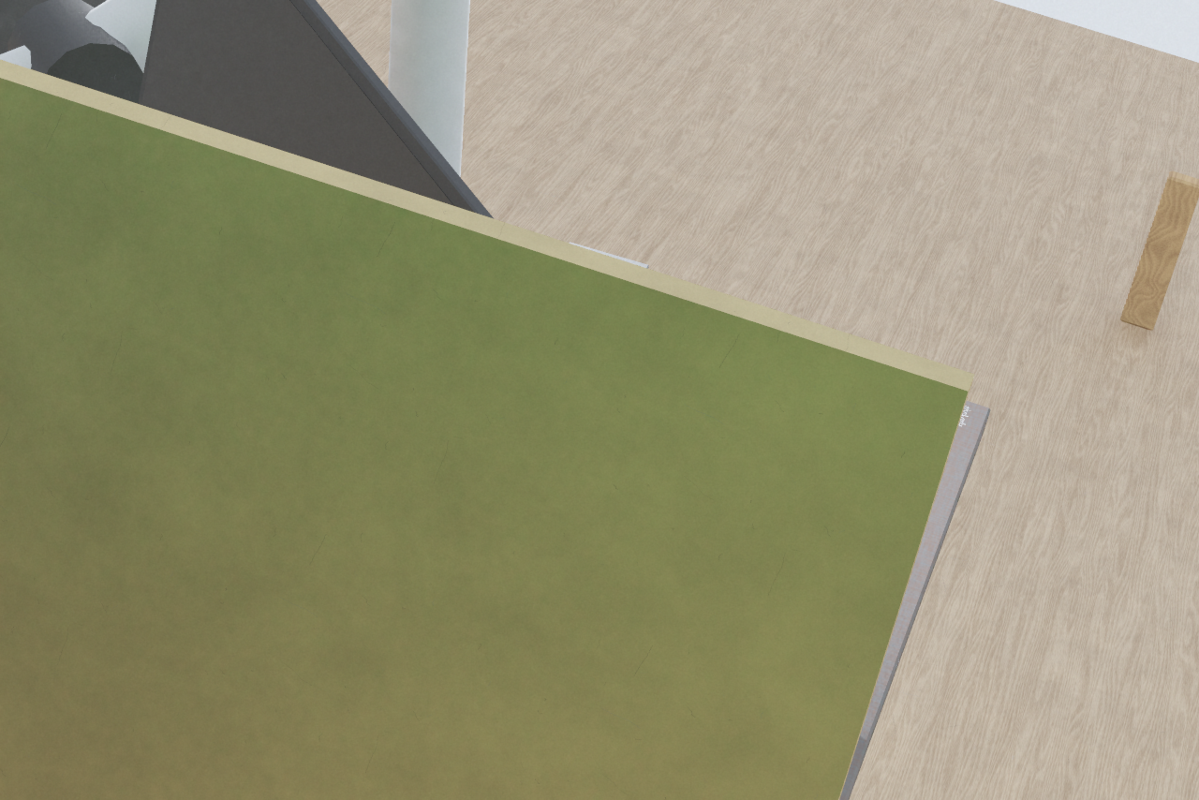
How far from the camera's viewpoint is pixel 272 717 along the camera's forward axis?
144.2 centimetres

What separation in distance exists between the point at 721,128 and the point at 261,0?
11.917 feet

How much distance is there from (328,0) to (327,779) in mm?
4183

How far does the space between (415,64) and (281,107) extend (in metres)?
0.564

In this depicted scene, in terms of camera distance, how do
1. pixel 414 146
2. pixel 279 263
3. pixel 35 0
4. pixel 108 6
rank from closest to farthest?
pixel 279 263 < pixel 414 146 < pixel 108 6 < pixel 35 0

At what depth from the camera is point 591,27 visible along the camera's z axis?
5721 mm

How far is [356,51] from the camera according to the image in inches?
65.92

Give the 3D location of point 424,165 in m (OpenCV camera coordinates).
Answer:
(-0.090, -0.121, 1.571)

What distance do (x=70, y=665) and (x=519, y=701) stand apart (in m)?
0.224

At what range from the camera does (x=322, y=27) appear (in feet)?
5.593

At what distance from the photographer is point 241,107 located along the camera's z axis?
182.2 centimetres

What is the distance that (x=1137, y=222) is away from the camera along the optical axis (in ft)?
17.911

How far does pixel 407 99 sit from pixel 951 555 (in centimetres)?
193.4

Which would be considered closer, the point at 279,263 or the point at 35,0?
the point at 279,263

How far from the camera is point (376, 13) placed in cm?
551.3

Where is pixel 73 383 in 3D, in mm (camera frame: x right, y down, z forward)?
(-242, -8, 1402)

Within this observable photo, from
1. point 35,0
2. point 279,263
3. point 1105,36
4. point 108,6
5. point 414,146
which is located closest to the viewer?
point 279,263

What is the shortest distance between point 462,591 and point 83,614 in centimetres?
19.2

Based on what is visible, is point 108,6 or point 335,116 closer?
point 335,116

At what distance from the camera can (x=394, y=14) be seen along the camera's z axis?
91.02 inches

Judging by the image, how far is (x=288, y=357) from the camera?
1.368 m

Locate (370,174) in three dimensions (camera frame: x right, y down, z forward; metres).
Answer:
(-0.123, -0.121, 1.636)
